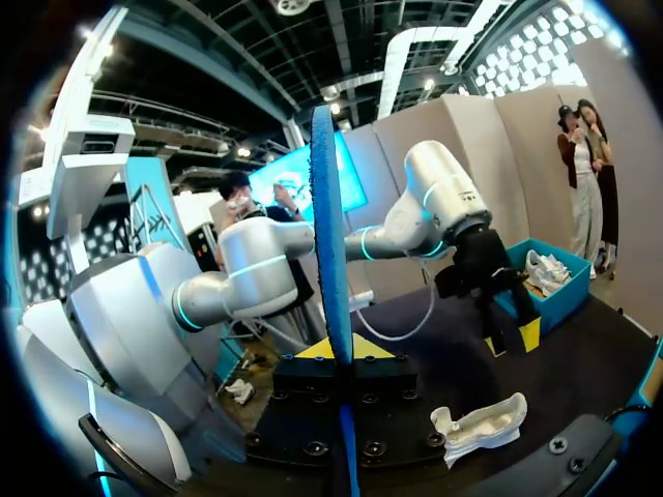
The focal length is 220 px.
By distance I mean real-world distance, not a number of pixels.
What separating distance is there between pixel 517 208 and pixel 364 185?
62.03 inches

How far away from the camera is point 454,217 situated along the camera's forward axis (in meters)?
0.28

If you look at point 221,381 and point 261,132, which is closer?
point 221,381

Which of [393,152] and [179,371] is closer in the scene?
[179,371]

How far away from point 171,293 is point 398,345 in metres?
0.71

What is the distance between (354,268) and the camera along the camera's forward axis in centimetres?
226.4

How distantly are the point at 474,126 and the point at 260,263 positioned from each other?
1.96 meters

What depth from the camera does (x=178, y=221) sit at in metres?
2.05

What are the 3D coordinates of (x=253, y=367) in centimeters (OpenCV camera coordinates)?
(-106.7, 129.3, 211.3)

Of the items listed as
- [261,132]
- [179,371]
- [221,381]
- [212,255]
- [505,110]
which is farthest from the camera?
[261,132]

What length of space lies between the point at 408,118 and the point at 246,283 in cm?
184.8

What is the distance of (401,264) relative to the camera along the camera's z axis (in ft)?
6.99

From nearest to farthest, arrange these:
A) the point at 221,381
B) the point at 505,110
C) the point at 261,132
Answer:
the point at 505,110 → the point at 221,381 → the point at 261,132

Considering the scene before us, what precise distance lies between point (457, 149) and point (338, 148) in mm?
965

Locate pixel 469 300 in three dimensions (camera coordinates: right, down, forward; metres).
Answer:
(0.497, 0.184, 0.762)

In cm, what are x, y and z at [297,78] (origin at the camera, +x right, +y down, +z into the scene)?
(-111.0, -408.6, 372.6)

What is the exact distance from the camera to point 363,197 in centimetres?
167.1

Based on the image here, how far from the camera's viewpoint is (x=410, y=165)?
0.36 m

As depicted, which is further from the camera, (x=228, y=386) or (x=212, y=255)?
(x=212, y=255)

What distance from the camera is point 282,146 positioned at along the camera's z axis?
5505mm

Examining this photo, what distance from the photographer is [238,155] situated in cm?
473.0

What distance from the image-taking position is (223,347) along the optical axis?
7.000ft

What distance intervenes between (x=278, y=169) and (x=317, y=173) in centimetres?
189.6
